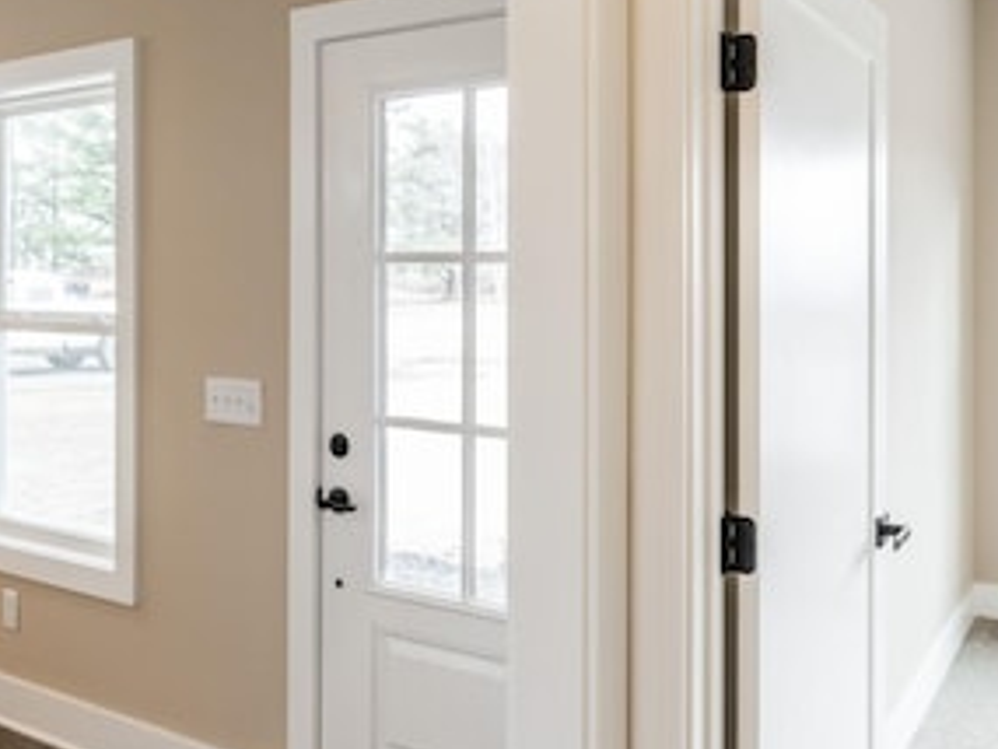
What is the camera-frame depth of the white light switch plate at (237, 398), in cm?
254.9
